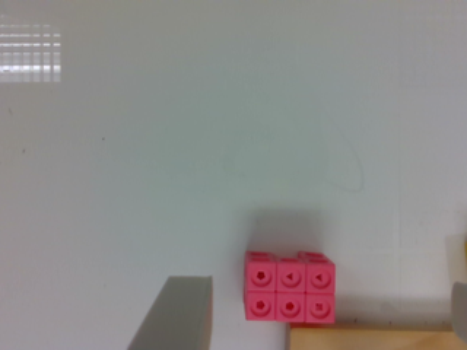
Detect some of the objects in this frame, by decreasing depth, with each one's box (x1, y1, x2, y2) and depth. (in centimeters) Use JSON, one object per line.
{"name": "pink cube block", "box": [305, 295, 336, 324], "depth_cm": 30.1}
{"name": "pink cube block", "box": [245, 292, 276, 321], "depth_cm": 30.1}
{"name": "pink cube block", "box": [276, 293, 305, 322], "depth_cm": 30.1}
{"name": "pink cube block", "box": [299, 252, 336, 295], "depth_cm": 29.8}
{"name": "pink cube block", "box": [276, 258, 306, 293], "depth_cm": 29.8}
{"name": "pink cube block", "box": [245, 251, 277, 292], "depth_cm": 29.8}

